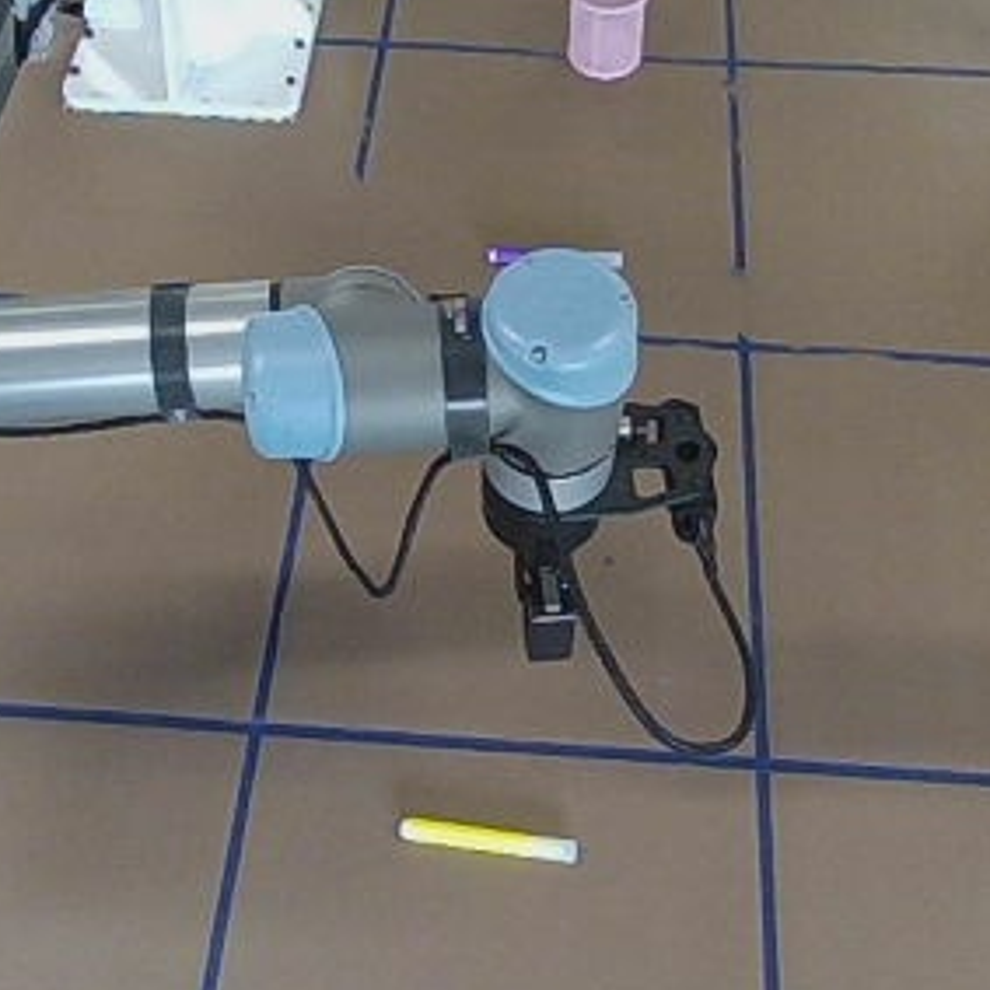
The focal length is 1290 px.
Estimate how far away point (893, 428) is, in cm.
118.8
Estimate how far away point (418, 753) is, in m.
1.014
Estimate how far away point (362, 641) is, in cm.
106.6
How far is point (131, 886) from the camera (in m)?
0.957
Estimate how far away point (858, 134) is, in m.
1.409
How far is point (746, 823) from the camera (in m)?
0.982
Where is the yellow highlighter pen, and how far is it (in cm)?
(435, 834), 97.1 cm
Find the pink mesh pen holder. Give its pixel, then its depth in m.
(606, 19), 1.383 m
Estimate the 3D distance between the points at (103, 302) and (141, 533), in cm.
42.8
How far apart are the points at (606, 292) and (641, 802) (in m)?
0.526
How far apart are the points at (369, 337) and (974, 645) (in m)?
0.679
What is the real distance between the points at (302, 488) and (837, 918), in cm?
55.9
